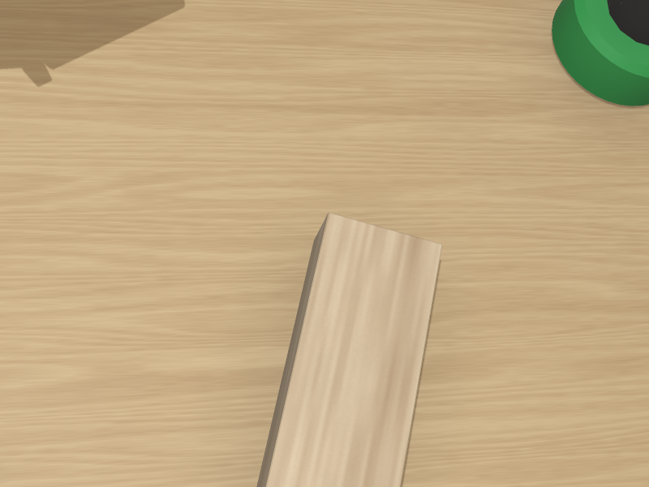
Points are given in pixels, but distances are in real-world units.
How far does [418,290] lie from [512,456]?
0.086 meters

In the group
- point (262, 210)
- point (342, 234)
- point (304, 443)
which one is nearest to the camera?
point (304, 443)

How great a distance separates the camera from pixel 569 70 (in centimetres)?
50.6

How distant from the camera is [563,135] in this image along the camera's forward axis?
0.497 metres

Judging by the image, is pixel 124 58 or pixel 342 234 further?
pixel 124 58

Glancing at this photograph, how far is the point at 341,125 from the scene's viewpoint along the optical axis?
473mm

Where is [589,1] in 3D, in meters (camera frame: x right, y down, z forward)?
(0.132, -0.120, 0.488)

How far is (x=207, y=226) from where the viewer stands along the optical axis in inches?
17.31

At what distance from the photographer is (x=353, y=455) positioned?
38.0 centimetres

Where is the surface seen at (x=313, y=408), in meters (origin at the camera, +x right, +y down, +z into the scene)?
(-0.004, 0.065, 0.384)

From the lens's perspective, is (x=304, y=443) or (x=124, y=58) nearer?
(x=304, y=443)

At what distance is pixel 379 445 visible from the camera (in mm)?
384

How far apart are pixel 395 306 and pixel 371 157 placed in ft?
0.303

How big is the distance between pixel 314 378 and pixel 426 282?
2.55 inches

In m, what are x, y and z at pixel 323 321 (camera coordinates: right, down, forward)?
(0.000, 0.032, 0.398)

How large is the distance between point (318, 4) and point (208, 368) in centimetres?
19.7

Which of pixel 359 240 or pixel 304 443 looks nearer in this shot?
pixel 304 443

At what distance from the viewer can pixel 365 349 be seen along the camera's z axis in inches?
15.65

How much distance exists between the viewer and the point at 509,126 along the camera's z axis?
1.617 ft

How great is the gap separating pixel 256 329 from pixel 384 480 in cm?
8.9

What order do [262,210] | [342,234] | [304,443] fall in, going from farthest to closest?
1. [262,210]
2. [342,234]
3. [304,443]

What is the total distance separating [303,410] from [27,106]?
188 millimetres

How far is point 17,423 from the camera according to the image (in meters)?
0.392
